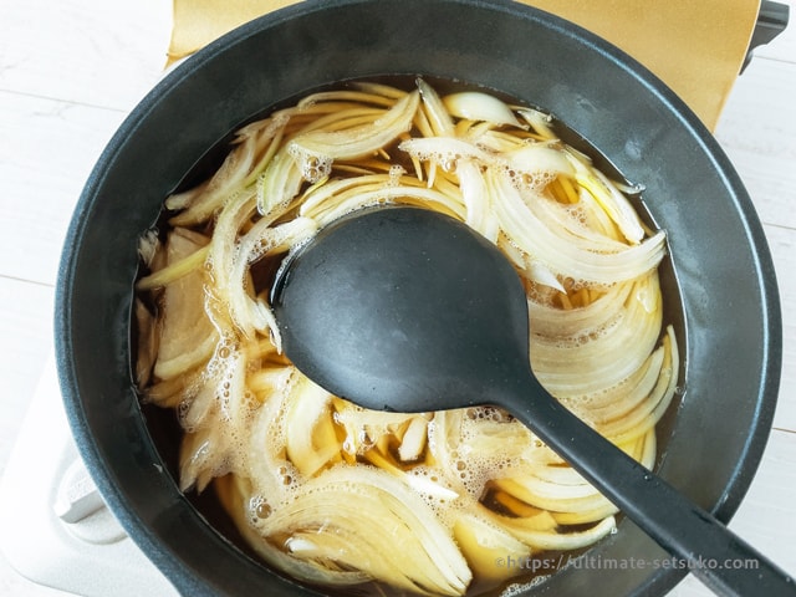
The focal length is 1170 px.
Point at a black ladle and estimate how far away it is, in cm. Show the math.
Pixel: (473, 352)
Opposite edges: (309, 244), (794, 595)
Apparent span = √((794 − 309)² + (595 − 244)²) = 599 px
Physical span ≈ 20.2 cm
Distance = focal length × physical span ÷ apparent span = 1170 × 20.2 ÷ 599 = 39.5 cm
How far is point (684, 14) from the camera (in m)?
0.494
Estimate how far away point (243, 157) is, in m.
0.452
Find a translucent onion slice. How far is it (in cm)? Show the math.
Pixel: (567, 245)
Opposite edges: (491, 202), (643, 274)
Apparent span = √((643 − 491)² + (274 − 202)²) = 168 px
Physical span ≈ 6.4 cm
Distance = focal length × physical span ÷ apparent span = 1170 × 6.4 ÷ 168 = 44.6 cm
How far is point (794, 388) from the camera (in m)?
0.485
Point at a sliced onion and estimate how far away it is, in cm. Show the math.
Pixel: (479, 108)
Opposite edges: (443, 98), (519, 121)
Apparent span = √((519 − 443)² + (121 − 98)²) = 79 px
Physical span ≈ 3.2 cm
Distance = focal length × physical span ÷ apparent span = 1170 × 3.2 ÷ 79 = 47.4 cm
